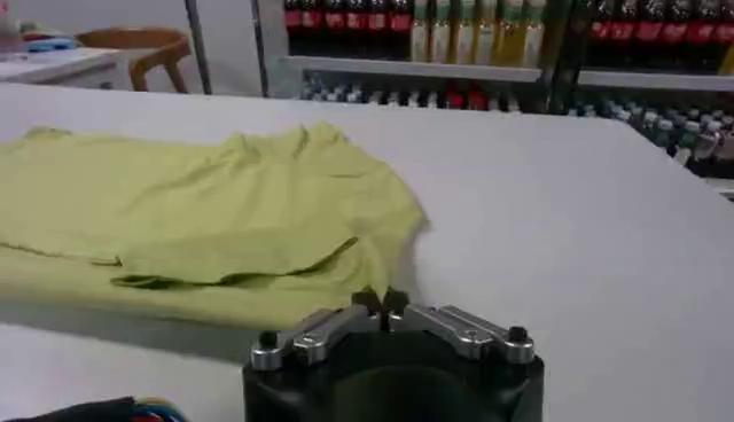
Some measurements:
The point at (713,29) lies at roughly 110.8 cm from the camera.
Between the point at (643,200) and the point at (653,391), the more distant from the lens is the point at (643,200).
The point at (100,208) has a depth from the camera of 36.4 cm.
